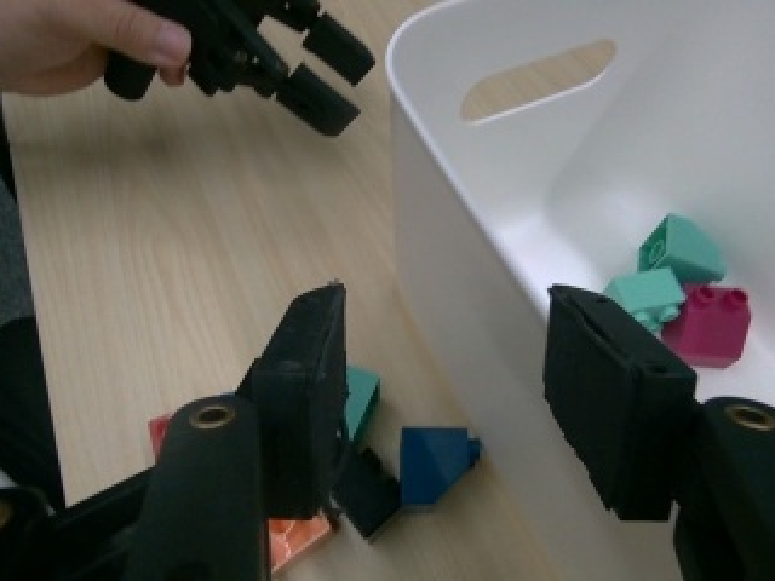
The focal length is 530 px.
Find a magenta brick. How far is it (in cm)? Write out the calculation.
Pixel: (710, 325)
Edges: (701, 367), (710, 287)
Size in pixels = √((710 − 701)² + (367 − 287)²) = 81 px
Real size ≈ 4.0 cm
Depth = focal length × real size ÷ size in pixels = 530 × 4.0 ÷ 81 = 26.2 cm
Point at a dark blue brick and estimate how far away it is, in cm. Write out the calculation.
Pixel: (434, 461)
Edges: (400, 466), (473, 466)
Size in pixels = 473 − 400 = 73 px
Real size ≈ 3.0 cm
Depth = focal length × real size ÷ size in pixels = 530 × 3.0 ÷ 73 = 21.8 cm
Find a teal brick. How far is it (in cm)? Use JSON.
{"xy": [364, 398], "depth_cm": 23.3}
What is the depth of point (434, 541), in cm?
23.2
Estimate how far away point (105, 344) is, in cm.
27.5
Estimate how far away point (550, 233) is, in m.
0.311
